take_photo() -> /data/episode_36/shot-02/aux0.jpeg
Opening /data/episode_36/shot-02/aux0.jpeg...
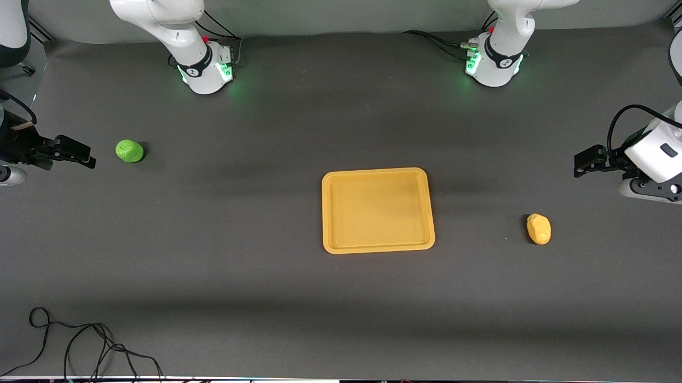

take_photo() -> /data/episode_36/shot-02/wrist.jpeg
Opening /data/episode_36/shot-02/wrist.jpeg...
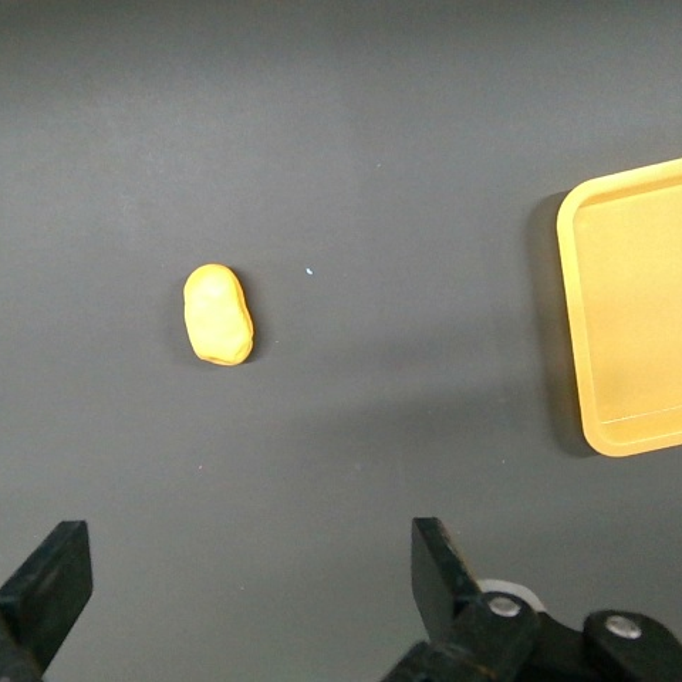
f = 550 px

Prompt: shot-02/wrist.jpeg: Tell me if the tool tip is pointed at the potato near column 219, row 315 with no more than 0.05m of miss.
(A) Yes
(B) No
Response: (B) No

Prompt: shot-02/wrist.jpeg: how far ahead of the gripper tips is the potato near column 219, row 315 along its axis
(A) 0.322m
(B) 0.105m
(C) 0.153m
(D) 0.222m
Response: (A) 0.322m

